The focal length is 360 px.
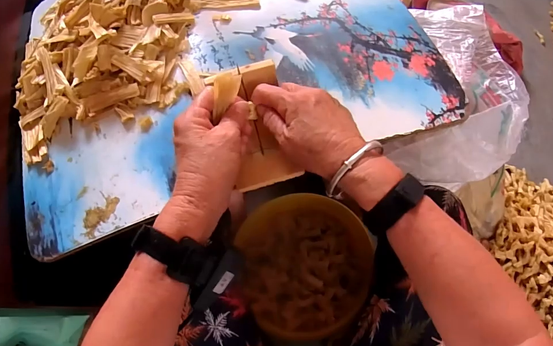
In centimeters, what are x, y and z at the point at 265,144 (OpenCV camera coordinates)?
(-1.1, -3.0, 37.8)

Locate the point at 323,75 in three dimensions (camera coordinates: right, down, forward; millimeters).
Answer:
(57, -122, 424)

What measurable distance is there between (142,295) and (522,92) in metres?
0.705

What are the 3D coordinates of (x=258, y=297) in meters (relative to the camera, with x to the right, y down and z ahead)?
(-0.033, 0.226, 0.621)

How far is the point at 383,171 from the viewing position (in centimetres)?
29.5

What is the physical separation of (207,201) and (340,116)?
0.144 metres

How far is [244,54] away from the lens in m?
0.446

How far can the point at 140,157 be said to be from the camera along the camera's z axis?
403mm

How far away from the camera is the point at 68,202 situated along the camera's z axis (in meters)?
0.391

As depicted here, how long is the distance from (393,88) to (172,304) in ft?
1.146

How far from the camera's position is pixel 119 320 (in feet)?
0.782

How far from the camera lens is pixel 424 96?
41.4cm

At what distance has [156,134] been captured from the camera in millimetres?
413

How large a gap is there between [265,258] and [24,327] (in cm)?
49.0

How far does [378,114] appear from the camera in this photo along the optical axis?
40.1 cm

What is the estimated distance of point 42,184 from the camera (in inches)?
15.92

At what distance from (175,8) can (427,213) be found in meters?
0.438
